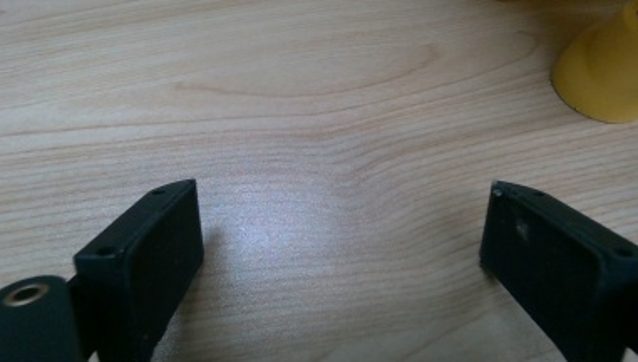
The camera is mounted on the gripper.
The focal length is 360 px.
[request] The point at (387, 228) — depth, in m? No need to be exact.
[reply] 0.10 meters
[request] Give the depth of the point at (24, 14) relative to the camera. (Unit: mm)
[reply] 144 millimeters
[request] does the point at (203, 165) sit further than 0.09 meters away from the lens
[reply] yes
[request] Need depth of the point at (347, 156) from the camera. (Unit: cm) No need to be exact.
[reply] 12 centimeters
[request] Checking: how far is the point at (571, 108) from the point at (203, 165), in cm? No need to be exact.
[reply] 13 centimeters
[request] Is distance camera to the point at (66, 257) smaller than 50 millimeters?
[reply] no
